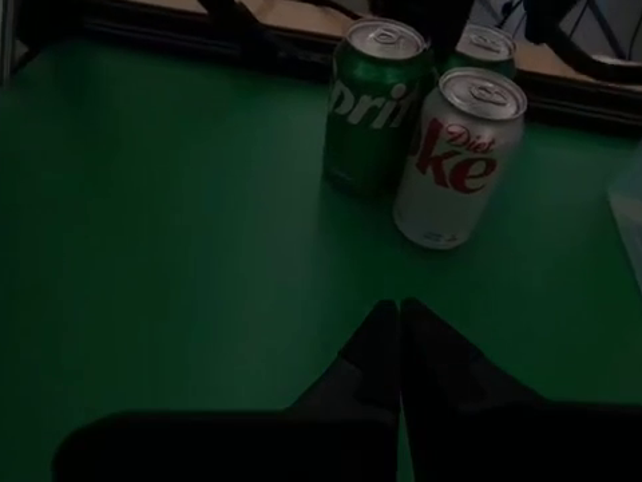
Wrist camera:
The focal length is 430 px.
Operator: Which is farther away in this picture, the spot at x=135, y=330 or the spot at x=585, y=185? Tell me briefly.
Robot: I think the spot at x=585, y=185.
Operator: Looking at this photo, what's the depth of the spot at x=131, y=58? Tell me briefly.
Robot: Estimated at 468 millimeters.
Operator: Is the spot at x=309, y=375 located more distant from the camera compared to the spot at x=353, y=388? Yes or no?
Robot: Yes
